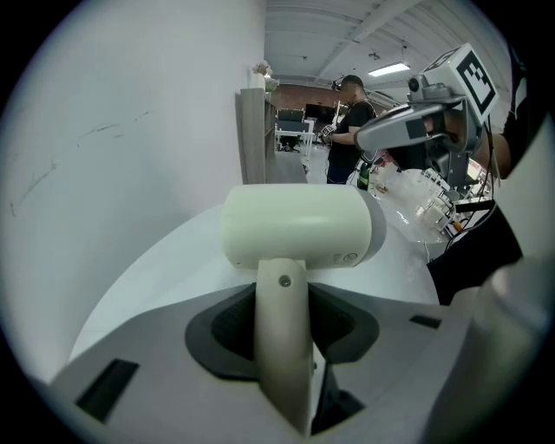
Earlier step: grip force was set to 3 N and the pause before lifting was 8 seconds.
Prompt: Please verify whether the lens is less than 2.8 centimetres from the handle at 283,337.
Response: No.

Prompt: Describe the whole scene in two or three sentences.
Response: A gripper holds a pale object that looks like a hair dryer over a white surface, beside a plain light wall. In the background, a person in dark clothes stands in a large room with a white ceiling. On the right there is another device with a black and white square marker on it.

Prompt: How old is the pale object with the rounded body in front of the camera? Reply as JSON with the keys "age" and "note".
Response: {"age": null, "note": "The photo can't show how old the object is."}

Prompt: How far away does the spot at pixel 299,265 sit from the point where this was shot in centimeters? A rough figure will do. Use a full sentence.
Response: Looking through the camera, the spot at pixel 299,265 is about 8 centimetres away.

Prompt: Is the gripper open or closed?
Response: Closed around a handle.

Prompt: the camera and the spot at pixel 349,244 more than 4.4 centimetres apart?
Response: Yes.

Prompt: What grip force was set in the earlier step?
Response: The grip force was set to 3 N.

